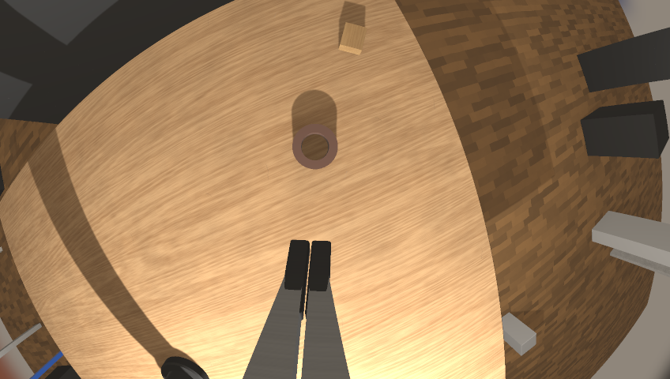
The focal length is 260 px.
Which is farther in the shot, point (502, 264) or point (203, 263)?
point (502, 264)

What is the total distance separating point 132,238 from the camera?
304 mm

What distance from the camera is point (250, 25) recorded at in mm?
291

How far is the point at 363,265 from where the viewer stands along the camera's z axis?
338 mm

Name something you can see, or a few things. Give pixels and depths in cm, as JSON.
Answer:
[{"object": "block", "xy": [352, 39], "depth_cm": 29.0}]

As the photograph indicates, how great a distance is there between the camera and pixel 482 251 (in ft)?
1.166

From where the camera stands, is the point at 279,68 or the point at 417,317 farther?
the point at 417,317

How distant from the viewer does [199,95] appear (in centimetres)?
29.5

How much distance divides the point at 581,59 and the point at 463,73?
133.5cm

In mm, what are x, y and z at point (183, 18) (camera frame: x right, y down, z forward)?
(-419, -473, 540)

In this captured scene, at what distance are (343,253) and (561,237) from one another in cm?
198.7

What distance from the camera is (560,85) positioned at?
1.295 meters

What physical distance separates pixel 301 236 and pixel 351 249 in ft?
0.217

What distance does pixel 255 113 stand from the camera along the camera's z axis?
30.5cm

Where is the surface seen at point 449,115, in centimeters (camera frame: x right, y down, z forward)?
(15.6, -10.1, 32.8)

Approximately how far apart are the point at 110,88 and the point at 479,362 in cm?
79.9

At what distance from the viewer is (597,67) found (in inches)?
45.03
